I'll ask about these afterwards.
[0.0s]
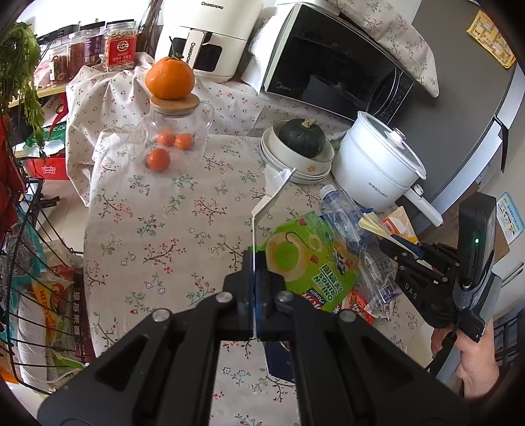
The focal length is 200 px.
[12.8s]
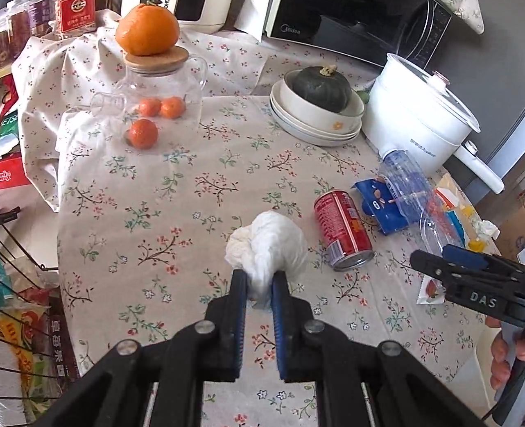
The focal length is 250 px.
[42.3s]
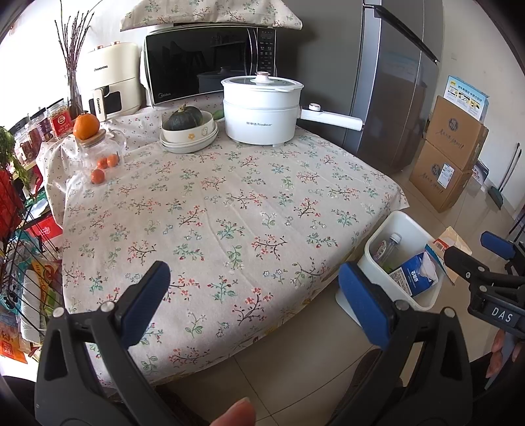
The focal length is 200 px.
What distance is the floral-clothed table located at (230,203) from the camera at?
It's about 38.9 cm away.
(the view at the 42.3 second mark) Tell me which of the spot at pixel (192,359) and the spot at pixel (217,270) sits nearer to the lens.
Closer: the spot at pixel (192,359)
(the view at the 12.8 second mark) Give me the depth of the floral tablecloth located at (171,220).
It's about 26.6 cm away.
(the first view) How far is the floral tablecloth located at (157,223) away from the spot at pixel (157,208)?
About 2.6 cm, straight-line.
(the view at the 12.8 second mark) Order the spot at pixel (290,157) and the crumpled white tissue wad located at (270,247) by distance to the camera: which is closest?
The crumpled white tissue wad located at (270,247) is the nearer one.
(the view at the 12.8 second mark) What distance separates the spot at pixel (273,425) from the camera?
Approximately 16.8 cm.
